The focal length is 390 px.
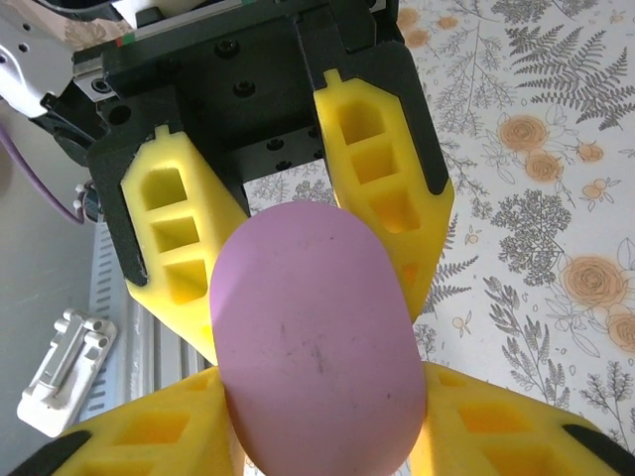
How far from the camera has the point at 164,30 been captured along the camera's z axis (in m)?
0.101

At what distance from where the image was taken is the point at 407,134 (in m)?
0.093

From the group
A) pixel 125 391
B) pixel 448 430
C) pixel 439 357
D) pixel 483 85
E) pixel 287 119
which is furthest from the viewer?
pixel 483 85

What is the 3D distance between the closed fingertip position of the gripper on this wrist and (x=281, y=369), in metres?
0.023

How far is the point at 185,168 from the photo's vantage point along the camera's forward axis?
0.315ft

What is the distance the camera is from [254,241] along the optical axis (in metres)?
0.080

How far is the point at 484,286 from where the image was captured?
311mm

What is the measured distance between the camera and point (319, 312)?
76 mm

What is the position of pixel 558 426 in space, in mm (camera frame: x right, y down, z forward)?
(39, 31, 62)

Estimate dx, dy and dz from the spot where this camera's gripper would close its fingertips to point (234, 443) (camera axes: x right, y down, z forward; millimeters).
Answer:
(-19, 6, -15)

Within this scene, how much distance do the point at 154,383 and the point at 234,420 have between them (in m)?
0.330

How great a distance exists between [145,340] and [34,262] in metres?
0.214

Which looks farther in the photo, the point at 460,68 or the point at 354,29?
the point at 460,68

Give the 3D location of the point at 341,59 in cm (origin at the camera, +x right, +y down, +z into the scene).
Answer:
(0.5, -4.5, 9.7)

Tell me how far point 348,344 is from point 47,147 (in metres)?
0.655

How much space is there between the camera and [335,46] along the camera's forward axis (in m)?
0.097

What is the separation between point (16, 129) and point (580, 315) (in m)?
0.783

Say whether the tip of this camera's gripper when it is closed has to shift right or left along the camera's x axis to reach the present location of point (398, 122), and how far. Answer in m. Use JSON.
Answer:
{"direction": "right", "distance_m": 0.018}

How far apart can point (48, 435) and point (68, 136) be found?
286 millimetres

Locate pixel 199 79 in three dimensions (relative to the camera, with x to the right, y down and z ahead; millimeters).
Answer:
(-34, -44, 108)

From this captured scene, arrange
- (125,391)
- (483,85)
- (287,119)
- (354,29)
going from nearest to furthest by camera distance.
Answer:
(354,29), (287,119), (125,391), (483,85)

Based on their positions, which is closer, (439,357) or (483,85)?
(439,357)

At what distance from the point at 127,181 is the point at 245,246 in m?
0.040

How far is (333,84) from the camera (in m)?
0.095

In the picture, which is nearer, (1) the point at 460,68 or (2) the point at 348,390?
(2) the point at 348,390

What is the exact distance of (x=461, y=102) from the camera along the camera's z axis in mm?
390

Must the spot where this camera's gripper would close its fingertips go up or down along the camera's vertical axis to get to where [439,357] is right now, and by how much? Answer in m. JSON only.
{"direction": "down", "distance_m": 0.057}
